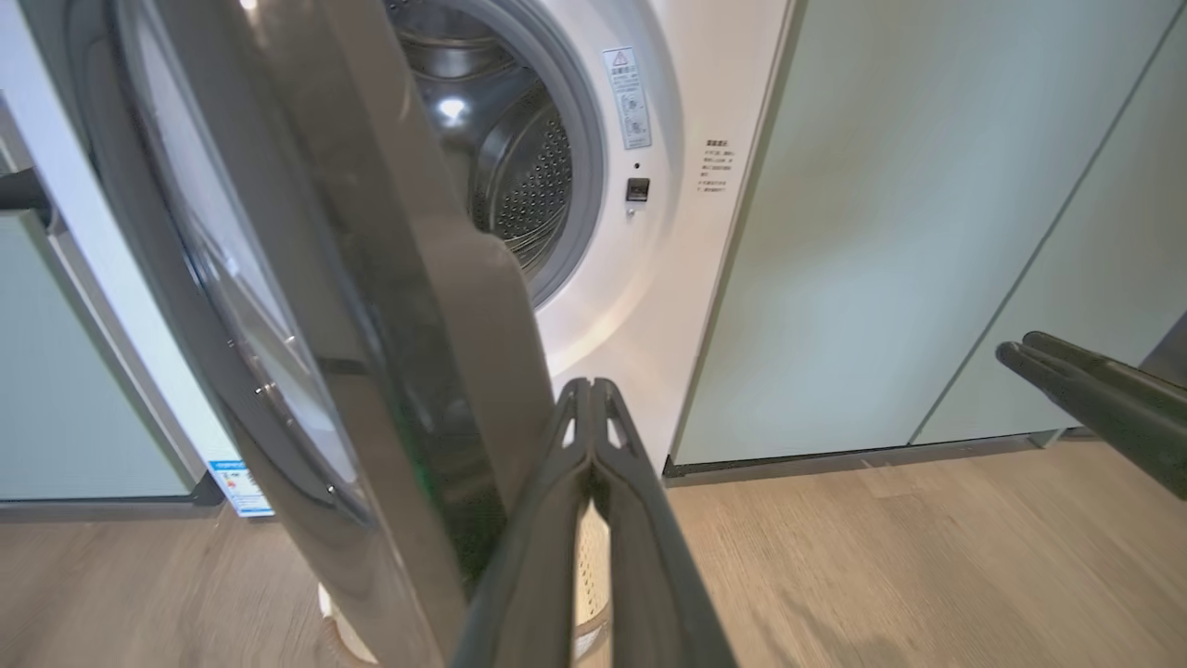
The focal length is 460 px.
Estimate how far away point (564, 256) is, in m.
0.46
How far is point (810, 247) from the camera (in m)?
0.47
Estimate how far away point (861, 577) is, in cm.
64.3
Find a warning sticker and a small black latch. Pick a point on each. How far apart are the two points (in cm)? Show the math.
Warning sticker: at (619, 61), depth ≈ 35.9 cm
Small black latch: at (636, 184), depth ≈ 42.4 cm
Difference across the image ≈ 8.1 cm
Depth difference = 42.4 - 35.9 = 6.5 cm
Total distance = √(difference across the image² + depth difference²) = √(8.1² + 6.5²) = 10.4 cm
